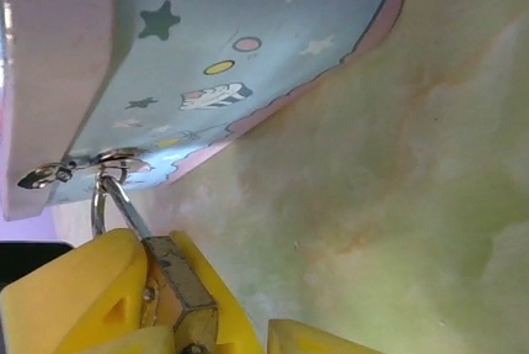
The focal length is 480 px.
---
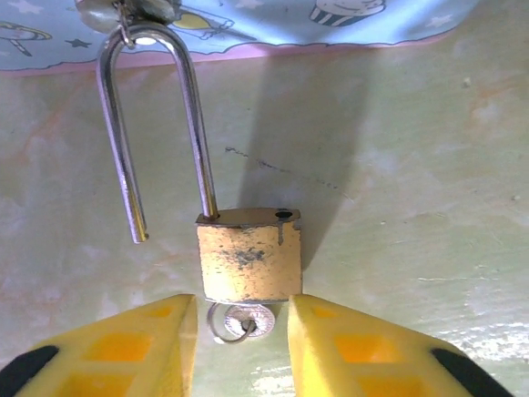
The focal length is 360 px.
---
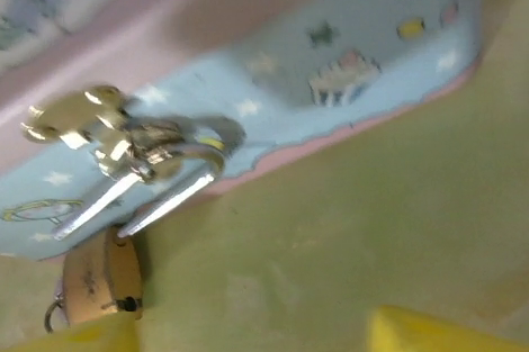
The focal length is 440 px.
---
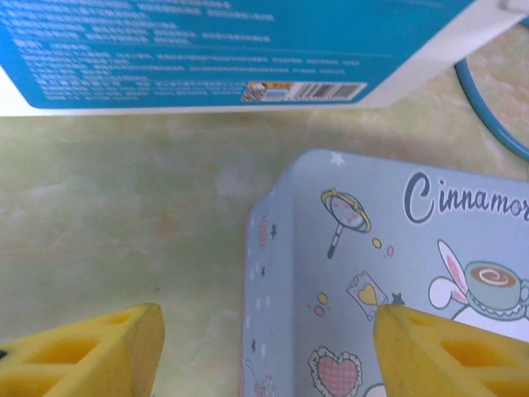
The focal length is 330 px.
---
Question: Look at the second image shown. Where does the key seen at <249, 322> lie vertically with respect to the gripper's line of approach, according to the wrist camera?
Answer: Just 0.023 meters down.

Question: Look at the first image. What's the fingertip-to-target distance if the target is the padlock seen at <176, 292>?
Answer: approx 0.013 meters

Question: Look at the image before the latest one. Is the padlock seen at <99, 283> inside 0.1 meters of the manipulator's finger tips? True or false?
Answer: true

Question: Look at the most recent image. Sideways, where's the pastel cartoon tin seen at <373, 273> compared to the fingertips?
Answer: I'd say 0.038 meters right.

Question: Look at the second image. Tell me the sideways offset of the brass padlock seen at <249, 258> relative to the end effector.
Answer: For the brass padlock seen at <249, 258>: 0.002 meters right.

